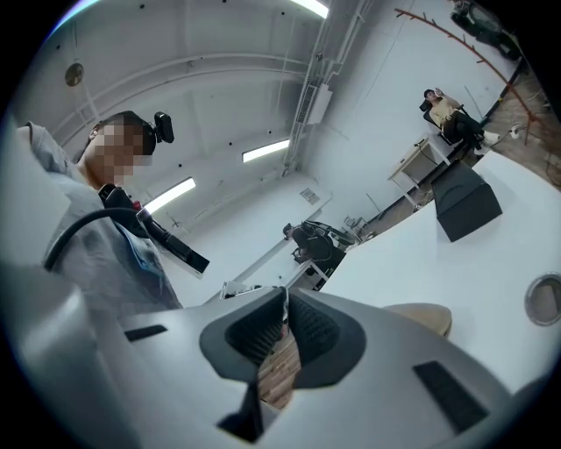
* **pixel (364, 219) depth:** 12 feet
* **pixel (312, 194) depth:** 13 feet
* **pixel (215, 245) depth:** 9 feet
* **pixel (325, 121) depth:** 9 feet
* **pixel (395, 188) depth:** 8 feet
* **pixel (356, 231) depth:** 11 feet
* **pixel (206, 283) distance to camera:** 8 feet
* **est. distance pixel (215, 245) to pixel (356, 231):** 12 feet
